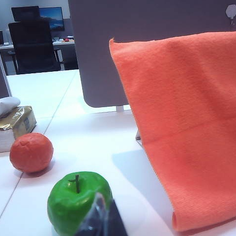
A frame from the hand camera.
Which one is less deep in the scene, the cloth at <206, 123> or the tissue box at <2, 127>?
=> cloth
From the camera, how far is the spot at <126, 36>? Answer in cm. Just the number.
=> 57.8
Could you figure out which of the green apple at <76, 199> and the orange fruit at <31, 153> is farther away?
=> orange fruit
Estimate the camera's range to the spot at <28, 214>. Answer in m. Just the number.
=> 0.333
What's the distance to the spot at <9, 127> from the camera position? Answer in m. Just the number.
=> 0.491
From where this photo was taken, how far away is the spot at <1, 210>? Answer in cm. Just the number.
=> 34.6
